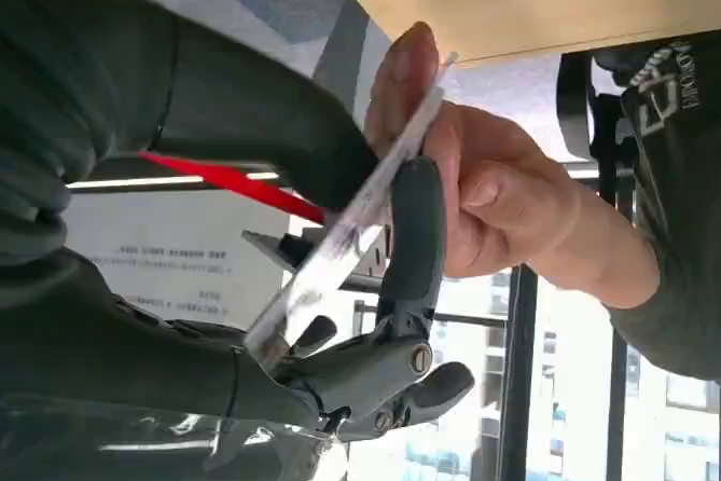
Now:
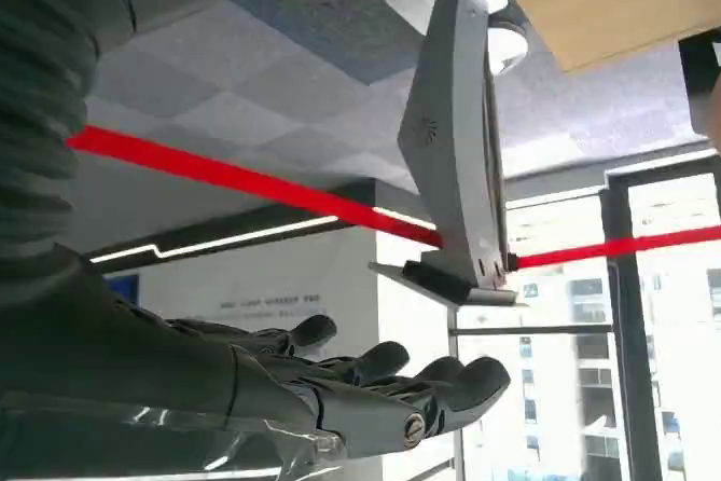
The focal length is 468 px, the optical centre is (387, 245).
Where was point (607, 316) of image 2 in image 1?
[506, 311]
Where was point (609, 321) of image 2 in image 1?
[505, 317]
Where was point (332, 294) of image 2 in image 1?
[236, 255]
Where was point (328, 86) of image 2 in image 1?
[249, 37]
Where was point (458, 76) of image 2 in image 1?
[369, 52]
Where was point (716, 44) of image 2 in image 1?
[591, 69]
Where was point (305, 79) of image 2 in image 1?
[225, 24]
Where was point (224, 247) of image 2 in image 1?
[132, 189]
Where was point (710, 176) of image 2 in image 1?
hidden
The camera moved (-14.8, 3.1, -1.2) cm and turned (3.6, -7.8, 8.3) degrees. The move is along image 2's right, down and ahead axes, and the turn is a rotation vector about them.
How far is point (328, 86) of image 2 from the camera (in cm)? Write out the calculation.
In image 1: (249, 37)
Lens distortion: small
With the camera's turn undone = (249, 37) rotated by (-3.6, 7.8, -8.3) degrees = (294, 94)
Shift in x = 294 - 328 = -34 px
Pixels from centre = 294 - 387 = -93 px
Depth = (focal length * move right - pixels from centre * move ahead) / shift = (468 * (-14.8) - (-93) * (-1.2)) / (-34) = (-6926.4 - 111.6) / (-34) = -7038 / (-34) = 207.0 cm
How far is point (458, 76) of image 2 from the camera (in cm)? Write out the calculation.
In image 1: (369, 52)
Lens distortion: small
With the camera's turn undone = (369, 52) rotated by (-3.6, 7.8, -8.3) degrees = (407, 85)
Shift in x = 407 - 458 = -51 px
Pixels from centre = 407 - 387 = 20 px
Depth = (focal length * move right - pixels from centre * move ahead) / shift = (468 * (-14.8) - 20 * (-1.2)) / (-51) = (-6926.4 - (-24)) / (-51) = -6902.4 / (-51) = 135.3 cm
